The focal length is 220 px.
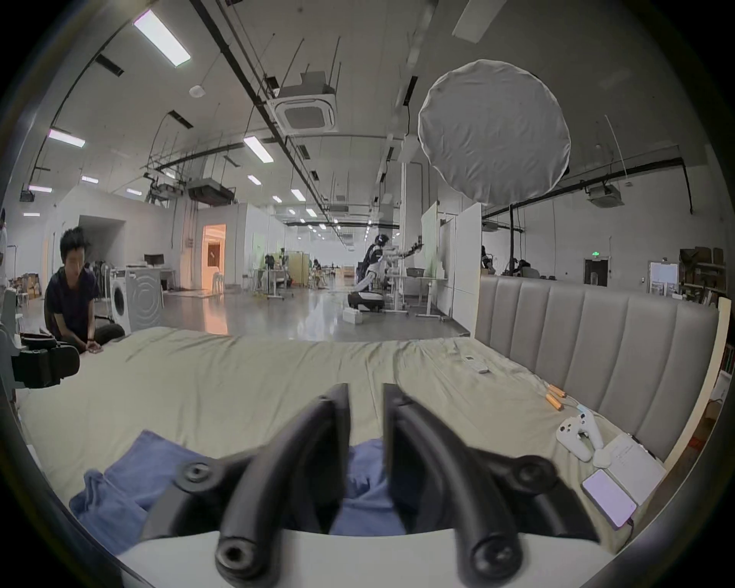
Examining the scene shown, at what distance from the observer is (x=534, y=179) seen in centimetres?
81.8

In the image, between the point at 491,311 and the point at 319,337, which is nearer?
the point at 491,311

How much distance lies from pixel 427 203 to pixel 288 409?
21.014ft

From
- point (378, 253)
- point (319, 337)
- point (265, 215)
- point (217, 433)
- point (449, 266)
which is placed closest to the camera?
point (217, 433)

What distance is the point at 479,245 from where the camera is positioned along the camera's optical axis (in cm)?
247.9

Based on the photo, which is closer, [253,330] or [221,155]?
[253,330]

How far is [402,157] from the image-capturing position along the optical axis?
438.9 cm

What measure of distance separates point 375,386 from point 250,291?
6.663 metres

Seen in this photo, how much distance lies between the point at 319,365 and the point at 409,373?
330 millimetres

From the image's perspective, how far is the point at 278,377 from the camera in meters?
0.649

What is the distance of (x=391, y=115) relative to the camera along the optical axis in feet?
13.990

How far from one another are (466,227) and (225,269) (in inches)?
276.30

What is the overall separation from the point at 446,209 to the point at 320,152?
14.756ft

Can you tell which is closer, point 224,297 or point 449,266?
point 449,266

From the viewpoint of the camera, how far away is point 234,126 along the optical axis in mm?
3761

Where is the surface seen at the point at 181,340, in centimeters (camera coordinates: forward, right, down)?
(81.9, -94.5, 23.2)

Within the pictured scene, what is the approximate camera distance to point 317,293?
20.464 ft

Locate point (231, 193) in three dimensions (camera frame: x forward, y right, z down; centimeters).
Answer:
(599.1, -467.7, -345.9)

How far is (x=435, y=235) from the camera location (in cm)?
387.6

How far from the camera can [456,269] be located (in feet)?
10.807

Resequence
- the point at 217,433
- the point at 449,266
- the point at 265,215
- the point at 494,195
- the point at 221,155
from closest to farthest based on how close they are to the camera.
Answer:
the point at 217,433
the point at 494,195
the point at 449,266
the point at 221,155
the point at 265,215

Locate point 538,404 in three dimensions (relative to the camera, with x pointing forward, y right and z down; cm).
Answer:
(44.9, 49.6, 32.1)

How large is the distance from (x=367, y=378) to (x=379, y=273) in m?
3.742
